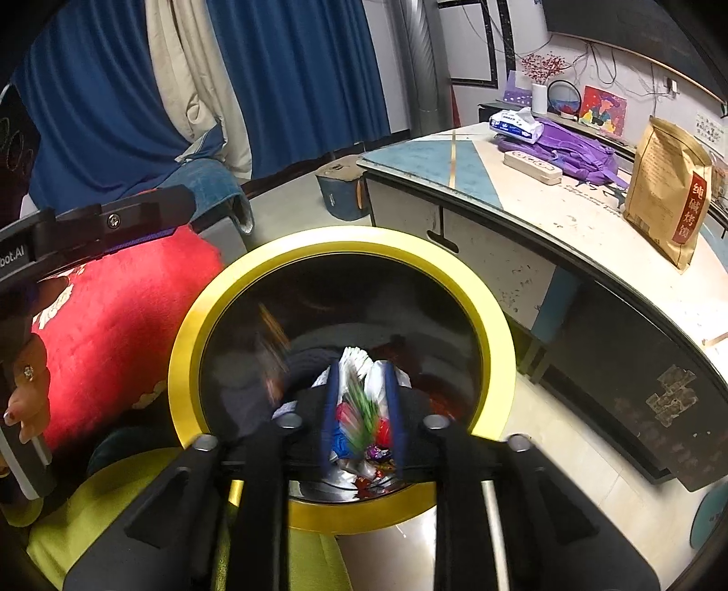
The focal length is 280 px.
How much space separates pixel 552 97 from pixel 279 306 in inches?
77.55

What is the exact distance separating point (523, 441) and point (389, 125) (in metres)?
2.46

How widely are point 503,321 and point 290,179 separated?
2.07m

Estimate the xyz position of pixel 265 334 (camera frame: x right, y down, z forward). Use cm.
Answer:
(-10.8, 4.0, 30.1)

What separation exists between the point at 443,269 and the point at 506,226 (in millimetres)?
299

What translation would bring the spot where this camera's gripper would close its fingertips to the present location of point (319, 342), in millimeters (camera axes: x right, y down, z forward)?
(-57, 20, 234)

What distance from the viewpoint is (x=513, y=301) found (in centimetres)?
54.4

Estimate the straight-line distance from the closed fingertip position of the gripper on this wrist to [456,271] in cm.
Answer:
15.0

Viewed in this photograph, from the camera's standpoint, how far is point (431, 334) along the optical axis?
0.29m

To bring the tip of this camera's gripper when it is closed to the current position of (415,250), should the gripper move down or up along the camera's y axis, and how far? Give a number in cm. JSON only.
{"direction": "up", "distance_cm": 8.3}

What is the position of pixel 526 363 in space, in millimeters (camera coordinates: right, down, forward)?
(413, 162, 602)

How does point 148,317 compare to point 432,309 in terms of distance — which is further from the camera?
point 432,309

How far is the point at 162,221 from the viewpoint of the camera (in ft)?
0.30

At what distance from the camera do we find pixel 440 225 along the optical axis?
2.041 feet

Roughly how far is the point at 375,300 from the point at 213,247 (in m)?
0.19

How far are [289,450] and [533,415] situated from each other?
2.292 feet

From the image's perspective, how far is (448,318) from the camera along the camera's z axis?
0.25m

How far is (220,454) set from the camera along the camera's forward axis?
0.06 m

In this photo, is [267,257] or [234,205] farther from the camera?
[234,205]

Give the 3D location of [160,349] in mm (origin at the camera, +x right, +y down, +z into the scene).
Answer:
(-181, 45, 201)

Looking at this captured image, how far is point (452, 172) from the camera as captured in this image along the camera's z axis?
579mm

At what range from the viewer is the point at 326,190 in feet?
4.16

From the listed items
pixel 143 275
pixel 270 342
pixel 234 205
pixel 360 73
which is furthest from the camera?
pixel 360 73

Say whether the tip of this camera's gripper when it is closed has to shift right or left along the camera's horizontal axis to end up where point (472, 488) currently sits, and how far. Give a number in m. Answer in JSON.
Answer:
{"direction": "right", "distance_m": 0.025}

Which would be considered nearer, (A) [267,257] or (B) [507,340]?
(B) [507,340]

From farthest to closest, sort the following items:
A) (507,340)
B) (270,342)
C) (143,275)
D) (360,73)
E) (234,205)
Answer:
(360,73), (234,205), (270,342), (143,275), (507,340)

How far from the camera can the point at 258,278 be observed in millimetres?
267
